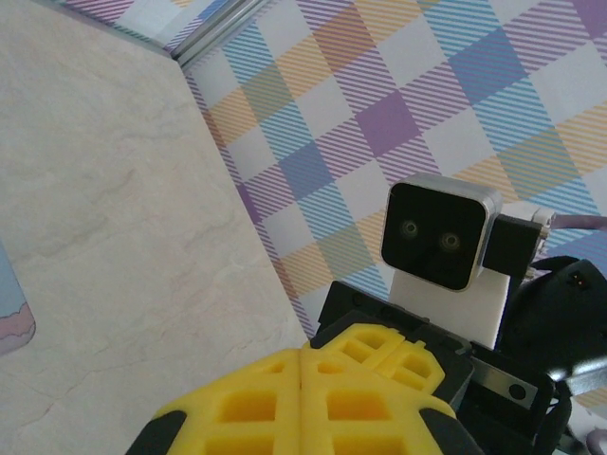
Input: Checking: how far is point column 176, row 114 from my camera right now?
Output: 25.7 inches
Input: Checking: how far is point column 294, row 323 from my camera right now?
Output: 27.0 inches
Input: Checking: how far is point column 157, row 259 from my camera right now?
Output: 18.5 inches
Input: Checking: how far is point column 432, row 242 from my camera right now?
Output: 6.2 inches
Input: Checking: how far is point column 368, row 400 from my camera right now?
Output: 2.7 inches
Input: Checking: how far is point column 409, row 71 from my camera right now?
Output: 25.4 inches
